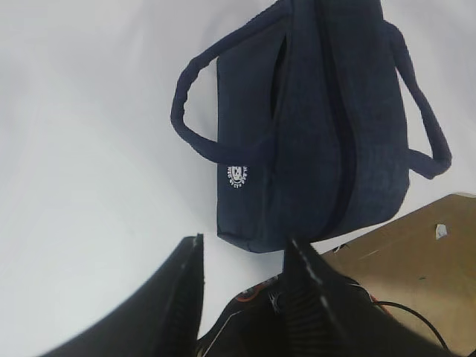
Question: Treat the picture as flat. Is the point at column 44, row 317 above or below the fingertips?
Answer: Below

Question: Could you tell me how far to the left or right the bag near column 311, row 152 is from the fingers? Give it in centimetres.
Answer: Right 4.8 centimeters

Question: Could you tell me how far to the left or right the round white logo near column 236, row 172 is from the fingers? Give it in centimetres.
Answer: Left 0.5 centimeters

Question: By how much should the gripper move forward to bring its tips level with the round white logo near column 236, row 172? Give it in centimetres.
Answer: 23.1 centimeters

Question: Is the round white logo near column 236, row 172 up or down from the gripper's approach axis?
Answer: Down

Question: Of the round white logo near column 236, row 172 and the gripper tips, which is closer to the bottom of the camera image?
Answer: The gripper tips

